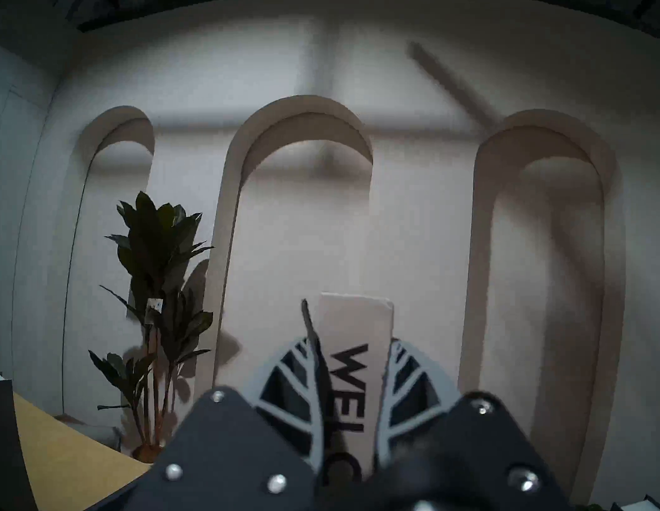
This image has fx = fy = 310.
Input: So how far away from us is the surface at (165, 193) in this picture? Answer in a sentence.
Output: From the look of it, the surface at (165, 193) is 1.70 m from the camera.
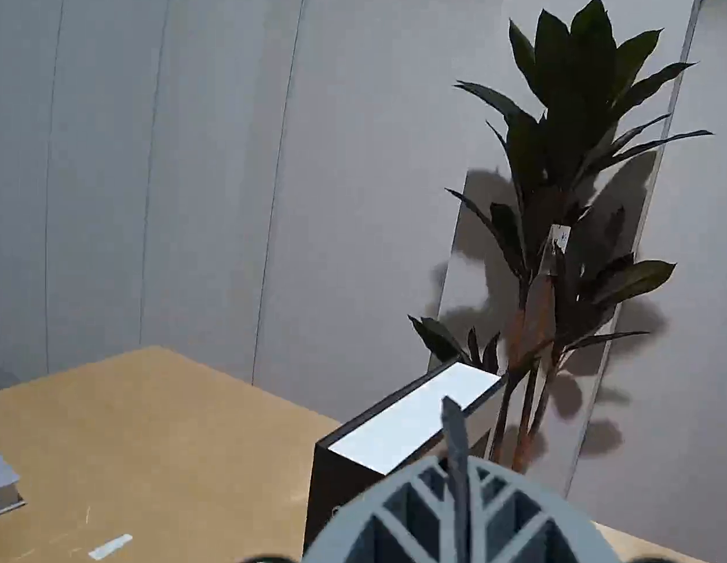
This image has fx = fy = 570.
Input: So how far away from us is the surface at (503, 67) in this picture? Answer in a sentence.
Output: From the look of it, the surface at (503, 67) is 1.56 m from the camera.
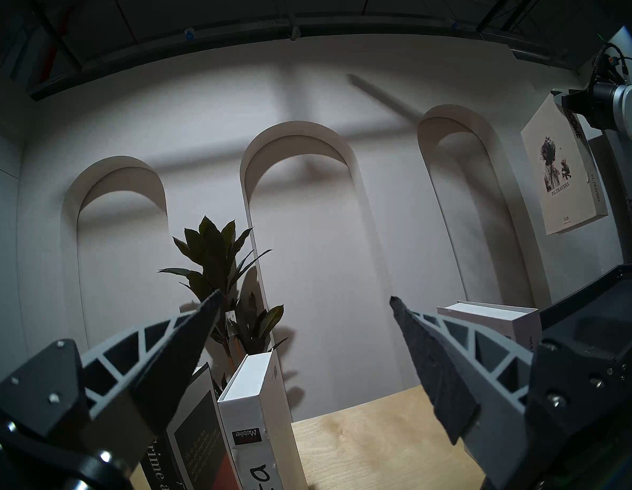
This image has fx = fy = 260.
Input: So how far away from us is the surface at (389, 13) in this picture? Answer in a sentence.
Output: From the look of it, the surface at (389, 13) is 3.37 m from the camera.
